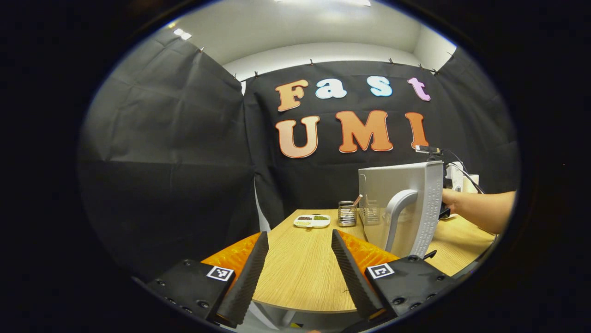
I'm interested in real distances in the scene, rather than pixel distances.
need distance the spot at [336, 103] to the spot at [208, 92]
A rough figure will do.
0.88 meters

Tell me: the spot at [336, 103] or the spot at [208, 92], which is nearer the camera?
the spot at [208, 92]

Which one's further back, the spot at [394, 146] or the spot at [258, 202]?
the spot at [258, 202]

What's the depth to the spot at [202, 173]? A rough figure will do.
0.65 meters

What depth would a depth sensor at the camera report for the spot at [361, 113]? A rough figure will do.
0.86 meters

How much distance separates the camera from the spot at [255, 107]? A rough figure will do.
1.10 meters

